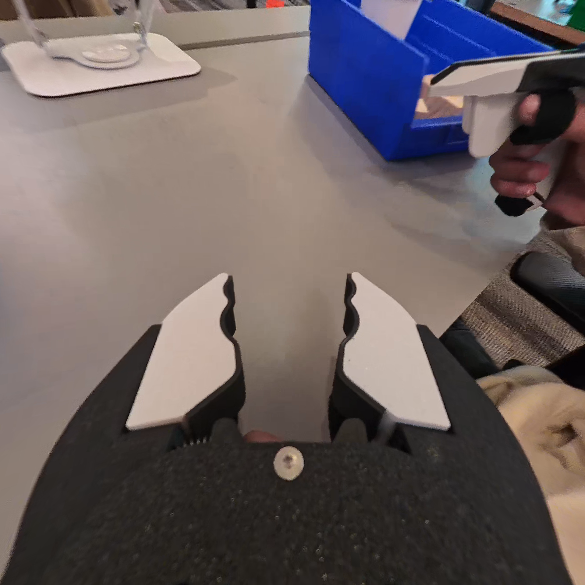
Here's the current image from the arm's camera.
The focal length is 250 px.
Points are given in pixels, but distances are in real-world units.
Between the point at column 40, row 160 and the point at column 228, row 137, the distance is 192 mm.
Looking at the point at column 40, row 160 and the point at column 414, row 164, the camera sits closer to the point at column 40, row 160.
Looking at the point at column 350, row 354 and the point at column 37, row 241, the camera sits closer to the point at column 350, row 354.
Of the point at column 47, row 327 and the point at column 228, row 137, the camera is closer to the point at column 47, row 327.
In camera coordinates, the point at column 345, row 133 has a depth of 341 mm.
